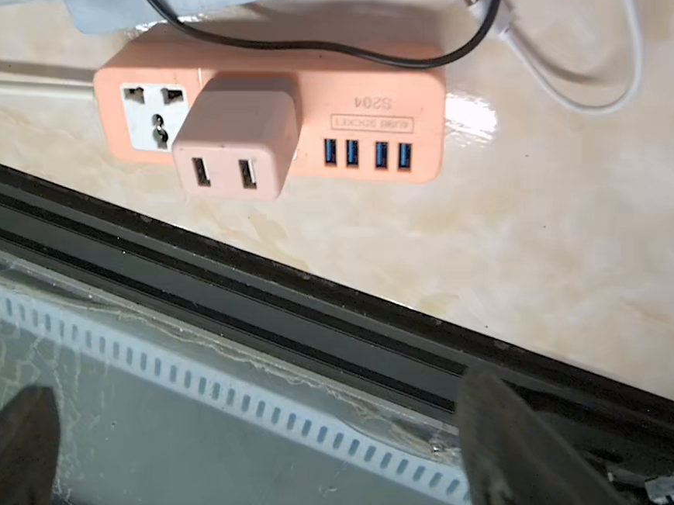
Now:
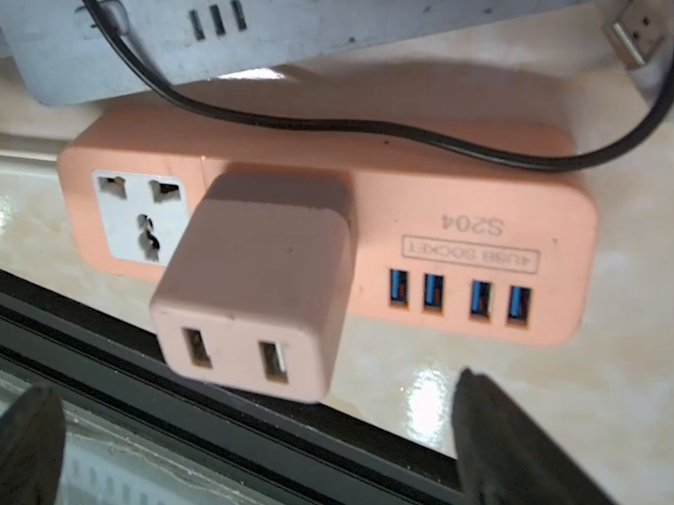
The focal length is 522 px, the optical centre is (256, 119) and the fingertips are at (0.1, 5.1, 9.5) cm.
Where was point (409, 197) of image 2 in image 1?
[334, 88]
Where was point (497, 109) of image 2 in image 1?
[394, 34]
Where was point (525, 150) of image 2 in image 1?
[408, 56]
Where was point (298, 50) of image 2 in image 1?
out of view
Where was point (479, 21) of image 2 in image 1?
out of view
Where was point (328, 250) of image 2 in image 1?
[280, 114]
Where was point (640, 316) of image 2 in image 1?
[489, 176]
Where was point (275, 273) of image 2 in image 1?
[248, 124]
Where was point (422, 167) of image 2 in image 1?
[342, 68]
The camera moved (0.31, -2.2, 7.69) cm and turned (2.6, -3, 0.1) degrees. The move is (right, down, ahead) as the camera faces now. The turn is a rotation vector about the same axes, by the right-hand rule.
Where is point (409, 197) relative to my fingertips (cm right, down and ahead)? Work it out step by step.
In image 1: (334, 88)
Lens distortion: small, but non-square pixels can throw off triangulation
Depth by eye ≈ 14.1 cm
Right of the camera = (x - centre x) · depth / focal length = (409 - 256) · 14.1 / 522 = 4.1 cm
Down from the camera = (y - centre y) · depth / focal length = (197 - 119) · 14.1 / 522 = 2.1 cm
Offset = (right, down, depth) - fingertips = (4.1, 2.1, 14.1) - (0.1, 5.1, 9.5) = (4.0, -3.0, 4.6) cm
Between the fingers? no
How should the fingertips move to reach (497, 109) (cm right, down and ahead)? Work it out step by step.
In image 1: (394, 34)
Lens distortion: small
Without the rotation = (394, 34) rotated by (-2.6, 3, -0.1) degrees = (423, 57)
Shift in x = 423 - 497 = -74 px
Pixels from centre = 423 - 256 = 167 px
Depth = (focal length · move right - pixels from centre · move ahead) / shift = (522 · 0.31 - 167 · 7.69) / (-74) = (161.82 - 1284.23) / (-74) = -1122.41 / (-74) = 15.2 cm
Right of the camera = (x - centre x) · depth / focal length = (497 - 256) · 15.2 / 522 = 7.0 cm
Down from the camera = (y - centre y) · depth / focal length = (109 - 119) · 15.2 / 522 = -0.3 cm
Offset = (right, down, depth) - fingertips = (7.0, -0.3, 15.2) - (0.1, 5.1, 9.5) = (6.9, -5.4, 5.7) cm
Between the fingers? no
